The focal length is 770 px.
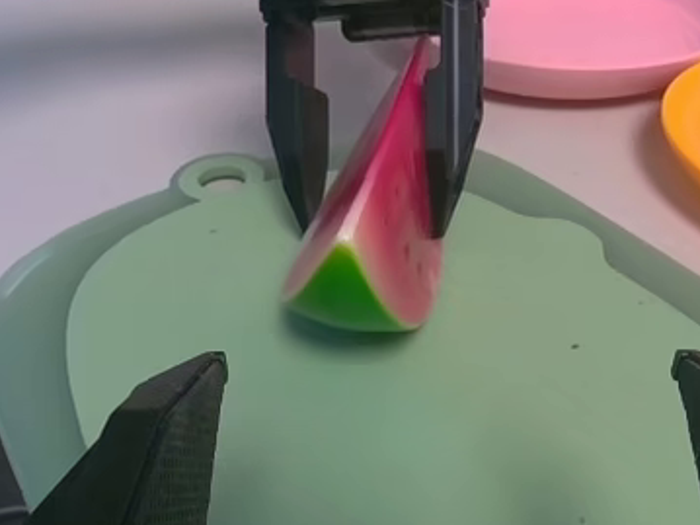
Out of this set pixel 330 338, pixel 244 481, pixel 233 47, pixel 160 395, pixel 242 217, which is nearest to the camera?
pixel 160 395

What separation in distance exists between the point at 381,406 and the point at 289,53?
0.141 metres

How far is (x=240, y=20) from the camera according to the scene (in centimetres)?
46.3

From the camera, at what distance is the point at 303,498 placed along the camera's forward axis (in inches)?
7.31

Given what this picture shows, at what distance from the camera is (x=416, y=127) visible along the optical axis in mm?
264

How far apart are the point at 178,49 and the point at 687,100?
0.260m

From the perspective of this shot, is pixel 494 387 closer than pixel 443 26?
Yes

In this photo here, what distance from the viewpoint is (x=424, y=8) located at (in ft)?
0.911

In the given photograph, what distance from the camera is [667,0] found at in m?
0.440

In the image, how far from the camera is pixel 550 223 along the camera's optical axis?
28.1cm

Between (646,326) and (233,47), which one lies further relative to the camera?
(233,47)

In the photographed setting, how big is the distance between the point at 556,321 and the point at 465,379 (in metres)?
0.042

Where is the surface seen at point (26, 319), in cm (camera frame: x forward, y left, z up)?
(24.0, 10.0, -1.8)

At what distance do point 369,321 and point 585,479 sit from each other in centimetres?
7.3

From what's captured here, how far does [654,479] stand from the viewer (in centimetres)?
18.9

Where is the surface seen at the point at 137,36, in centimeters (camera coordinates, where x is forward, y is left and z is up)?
(44.3, 11.7, 12.4)

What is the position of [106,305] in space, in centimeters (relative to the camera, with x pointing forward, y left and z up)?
(24.5, 7.6, -1.4)

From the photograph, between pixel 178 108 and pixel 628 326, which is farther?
pixel 178 108

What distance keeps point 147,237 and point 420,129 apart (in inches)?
4.02

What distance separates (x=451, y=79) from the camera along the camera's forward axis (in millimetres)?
261

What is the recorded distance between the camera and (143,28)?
1.481 ft

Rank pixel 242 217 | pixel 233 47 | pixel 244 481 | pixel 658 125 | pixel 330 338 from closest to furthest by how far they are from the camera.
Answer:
1. pixel 244 481
2. pixel 330 338
3. pixel 242 217
4. pixel 658 125
5. pixel 233 47

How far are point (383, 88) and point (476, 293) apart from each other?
0.548 ft
